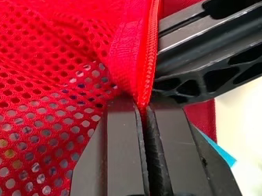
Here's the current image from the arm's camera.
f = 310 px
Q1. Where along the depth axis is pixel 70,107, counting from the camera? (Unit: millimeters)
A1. It's about 109 mm away.

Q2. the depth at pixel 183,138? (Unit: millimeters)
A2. 70 mm from the camera.

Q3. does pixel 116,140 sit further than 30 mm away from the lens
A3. Yes.

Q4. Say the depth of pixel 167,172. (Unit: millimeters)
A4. I'd say 64 mm.

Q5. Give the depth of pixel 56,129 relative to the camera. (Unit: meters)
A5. About 0.101 m.

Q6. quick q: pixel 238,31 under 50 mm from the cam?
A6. No.

